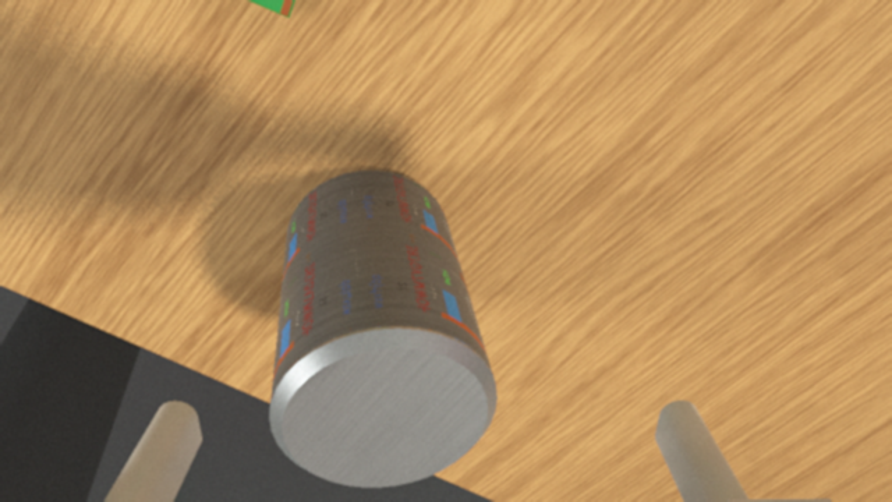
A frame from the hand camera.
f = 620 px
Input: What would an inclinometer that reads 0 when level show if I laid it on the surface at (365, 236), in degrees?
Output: 90°
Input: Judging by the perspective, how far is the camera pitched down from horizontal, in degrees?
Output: 54°
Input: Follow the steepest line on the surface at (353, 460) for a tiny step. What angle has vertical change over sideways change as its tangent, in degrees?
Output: 0°
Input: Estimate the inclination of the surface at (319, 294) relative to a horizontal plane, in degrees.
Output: 90°
